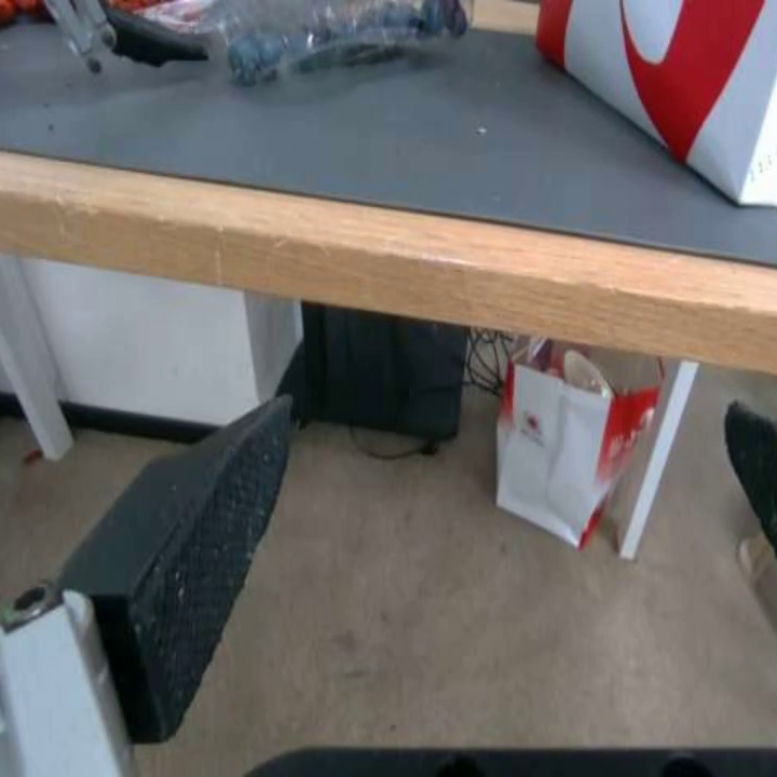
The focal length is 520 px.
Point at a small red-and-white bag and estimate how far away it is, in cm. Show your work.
Pixel: (570, 441)
Endpoints: (500, 410), (622, 471)
Size in the image = √((622 - 500)² + (471 - 410)²) = 136 px
True size ≈ 27.1 cm
Distance from the camera = focal length · true size / size in the image = 520 · 27.1 / 136 = 103.6 cm
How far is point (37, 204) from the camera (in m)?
0.213
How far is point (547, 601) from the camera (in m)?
1.087
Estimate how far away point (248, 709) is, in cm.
93.6
